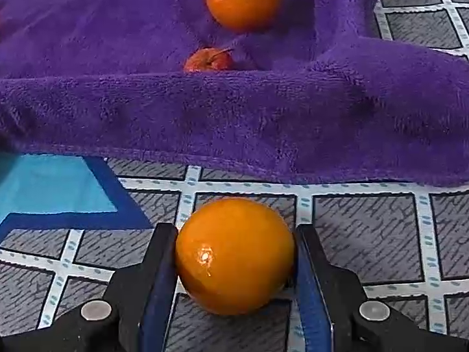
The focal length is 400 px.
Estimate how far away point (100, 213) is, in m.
0.147
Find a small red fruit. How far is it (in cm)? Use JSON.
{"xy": [207, 59], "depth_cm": 16.2}
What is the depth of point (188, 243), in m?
0.103
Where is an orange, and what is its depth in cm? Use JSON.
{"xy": [235, 249], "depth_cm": 9.9}
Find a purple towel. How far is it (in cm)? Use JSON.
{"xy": [102, 15], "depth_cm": 23.7}
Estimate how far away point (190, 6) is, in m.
0.226
